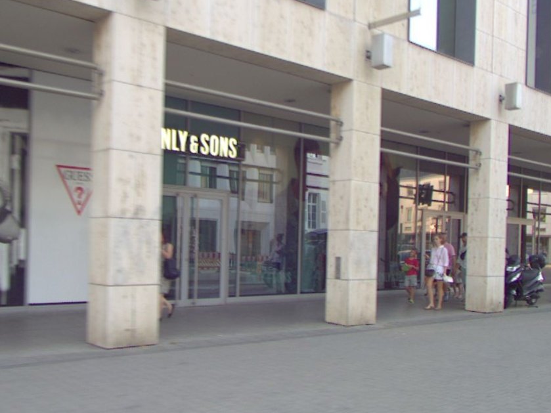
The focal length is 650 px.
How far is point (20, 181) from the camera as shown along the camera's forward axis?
35.1 feet

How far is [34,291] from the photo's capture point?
10.8m

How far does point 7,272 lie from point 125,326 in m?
3.36

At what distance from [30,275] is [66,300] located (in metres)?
0.81

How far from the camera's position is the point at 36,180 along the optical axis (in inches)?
430

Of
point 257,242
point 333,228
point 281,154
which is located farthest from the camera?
point 257,242

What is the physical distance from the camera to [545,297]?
19508 millimetres

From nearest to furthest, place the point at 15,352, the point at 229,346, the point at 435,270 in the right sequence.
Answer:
the point at 15,352, the point at 229,346, the point at 435,270

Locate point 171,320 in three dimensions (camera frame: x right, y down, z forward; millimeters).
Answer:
(-1755, 1843, 10763)

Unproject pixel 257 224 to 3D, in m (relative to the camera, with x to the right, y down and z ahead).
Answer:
(-1.30, 1.18, 44.97)

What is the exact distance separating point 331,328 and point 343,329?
230 mm

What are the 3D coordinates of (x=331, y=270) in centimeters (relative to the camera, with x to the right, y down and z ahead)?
(100, 113, 1210)

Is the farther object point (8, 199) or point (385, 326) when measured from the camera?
point (385, 326)

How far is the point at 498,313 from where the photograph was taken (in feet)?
48.4

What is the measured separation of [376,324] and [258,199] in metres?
33.1

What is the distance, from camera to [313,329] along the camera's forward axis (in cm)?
1072

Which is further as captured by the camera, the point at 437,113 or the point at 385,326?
the point at 437,113

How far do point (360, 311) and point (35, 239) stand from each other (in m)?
5.88

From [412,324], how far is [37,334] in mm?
6715

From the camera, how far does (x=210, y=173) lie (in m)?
17.7

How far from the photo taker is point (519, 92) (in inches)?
612

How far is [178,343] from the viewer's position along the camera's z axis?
8808 millimetres

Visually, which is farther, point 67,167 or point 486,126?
point 486,126
